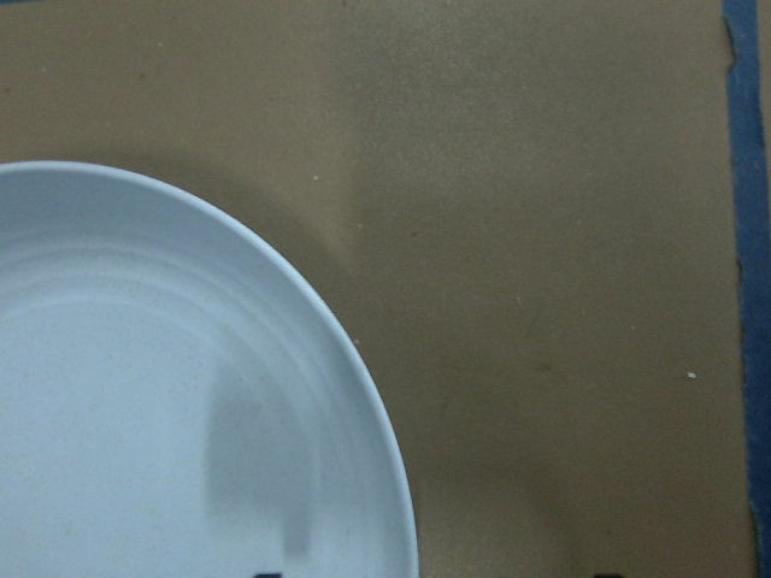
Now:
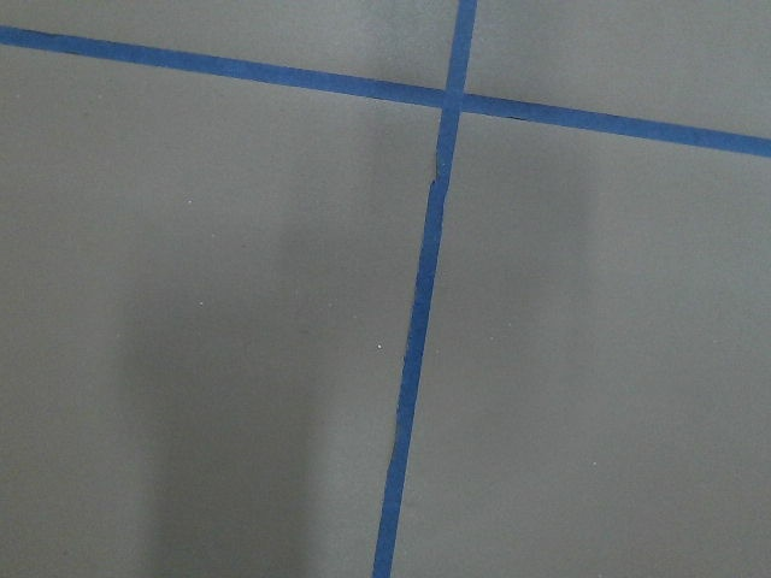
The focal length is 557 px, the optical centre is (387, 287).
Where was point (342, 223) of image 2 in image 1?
[577, 165]
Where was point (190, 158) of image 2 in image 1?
[308, 107]
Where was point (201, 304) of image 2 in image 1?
[357, 341]
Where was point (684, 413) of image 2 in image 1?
out of view
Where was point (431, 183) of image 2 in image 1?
[725, 70]
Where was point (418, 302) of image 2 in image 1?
[745, 282]
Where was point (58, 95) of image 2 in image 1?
[99, 54]
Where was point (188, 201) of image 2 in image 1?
[313, 175]
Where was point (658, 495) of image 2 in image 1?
out of view
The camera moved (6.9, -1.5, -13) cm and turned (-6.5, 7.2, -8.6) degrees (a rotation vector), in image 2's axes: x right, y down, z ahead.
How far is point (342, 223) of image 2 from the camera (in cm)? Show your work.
Match in image 1: (577, 165)
Lens distortion: small
With the camera's turn undone = (577, 165) rotated by (6.5, -7.2, 8.6) degrees = (527, 128)
Parallax in x = 527 - 342 = 185 px
Pixels from centre = 527 - 387 = 140 px
Depth = (focal length * move right - pixels from centre * move ahead) / parallax = (557 * 6.9 - 140 * (-13)) / 185 = (3843.3 - (-1820)) / 185 = 5663.3 / 185 = 30.6 cm
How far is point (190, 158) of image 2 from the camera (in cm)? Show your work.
Match in image 1: (308, 107)
Lens distortion: small
With the camera's turn undone = (308, 107) rotated by (6.5, -7.2, 8.6) degrees = (265, 13)
Parallax in y = 13 - 158 = -145 px
Pixels from centre = 13 - 287 = -274 px
Depth = (focal length * move down - pixels from centre * move ahead) / parallax = (557 * (-1.5) - (-274) * (-13)) / (-145) = (-835.5 - 3562) / (-145) = -4397.5 / (-145) = 30.3 cm
